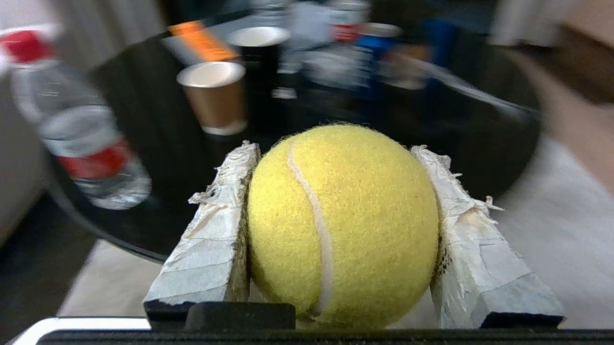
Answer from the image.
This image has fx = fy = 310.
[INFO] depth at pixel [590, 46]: 136.5 cm
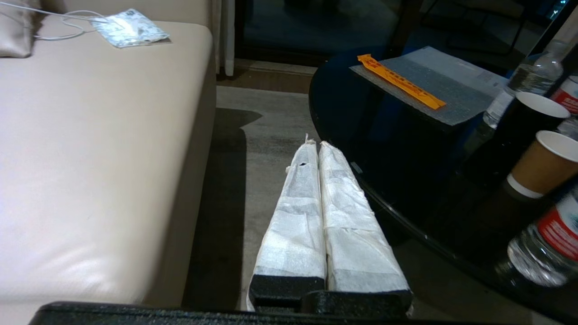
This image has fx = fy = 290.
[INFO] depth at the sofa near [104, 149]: 43.6 cm
